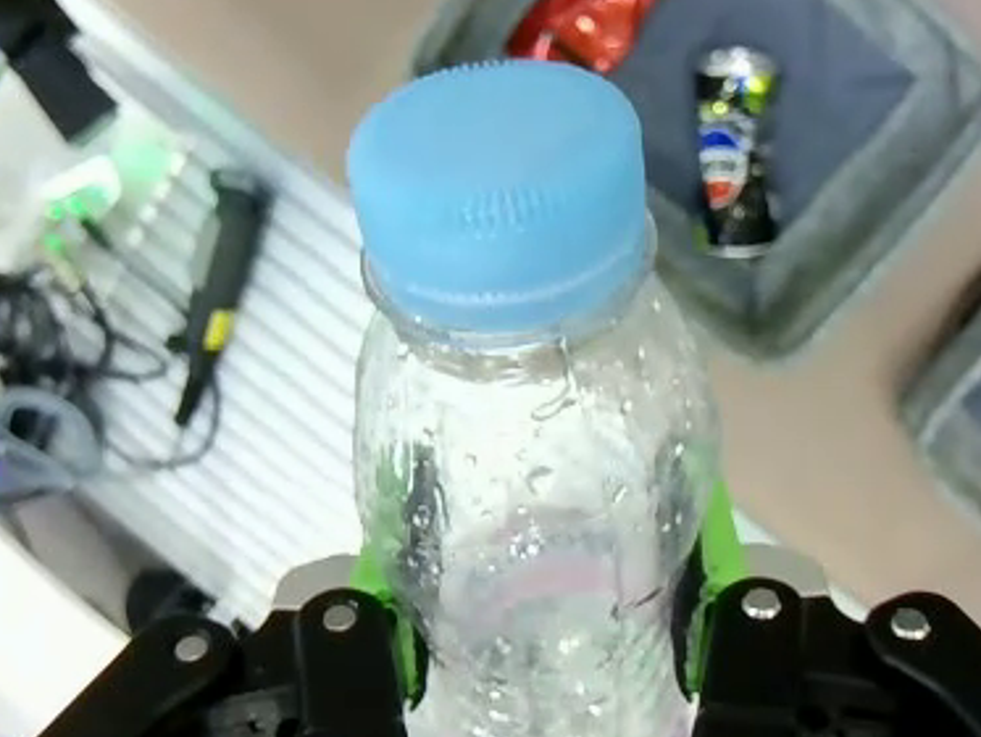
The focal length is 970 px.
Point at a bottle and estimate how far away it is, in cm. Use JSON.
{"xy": [537, 459], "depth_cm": 10.4}
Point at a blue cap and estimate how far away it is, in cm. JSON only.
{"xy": [495, 175], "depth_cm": 9.2}
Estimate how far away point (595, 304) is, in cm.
9.8
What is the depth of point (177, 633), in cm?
10.4
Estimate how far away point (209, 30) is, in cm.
64.2
